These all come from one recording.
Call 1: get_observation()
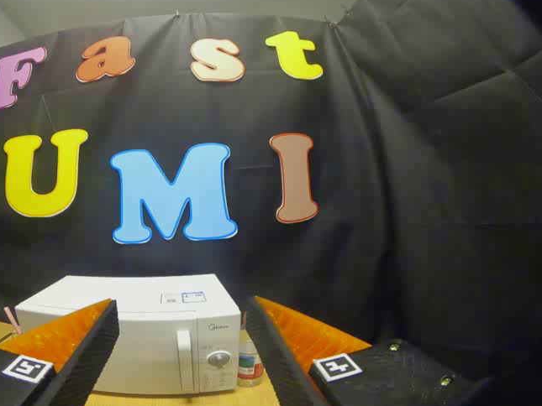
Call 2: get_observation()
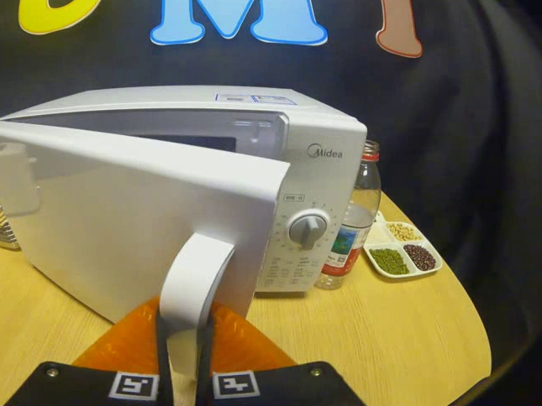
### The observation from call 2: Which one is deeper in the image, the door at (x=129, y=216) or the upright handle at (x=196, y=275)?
The door is further away.

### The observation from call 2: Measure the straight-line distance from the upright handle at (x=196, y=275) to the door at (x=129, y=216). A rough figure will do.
Looks like 5 cm.

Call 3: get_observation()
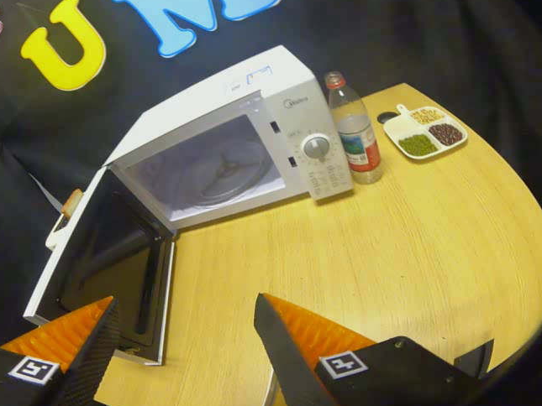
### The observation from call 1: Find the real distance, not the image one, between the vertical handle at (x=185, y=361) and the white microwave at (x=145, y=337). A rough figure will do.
Roughly 8 cm in a straight line.

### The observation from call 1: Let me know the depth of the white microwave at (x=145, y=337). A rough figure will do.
36 cm, roughly.

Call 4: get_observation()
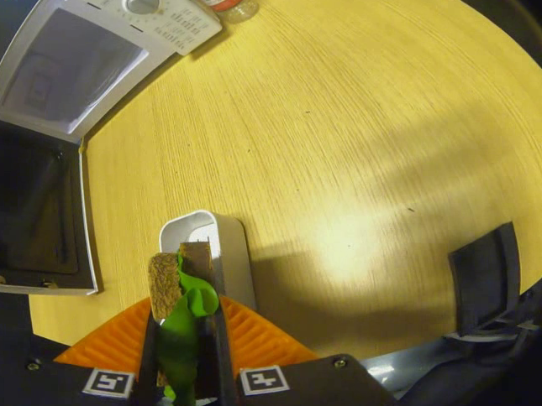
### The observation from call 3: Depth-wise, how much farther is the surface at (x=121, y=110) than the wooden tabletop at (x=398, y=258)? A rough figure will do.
Roughly 34 cm.

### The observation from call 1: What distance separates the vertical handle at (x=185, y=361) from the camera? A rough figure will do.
That's 36 cm.

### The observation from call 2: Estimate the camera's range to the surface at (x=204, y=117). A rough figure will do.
Maybe 21 cm.

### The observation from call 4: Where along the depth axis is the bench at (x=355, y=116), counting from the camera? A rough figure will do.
The depth is 24 cm.

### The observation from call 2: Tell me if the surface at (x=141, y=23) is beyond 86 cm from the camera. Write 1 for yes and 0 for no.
0

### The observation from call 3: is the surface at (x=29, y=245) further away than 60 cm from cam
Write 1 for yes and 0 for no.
1

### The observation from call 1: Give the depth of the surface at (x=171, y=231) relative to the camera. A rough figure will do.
About 72 cm from the camera.

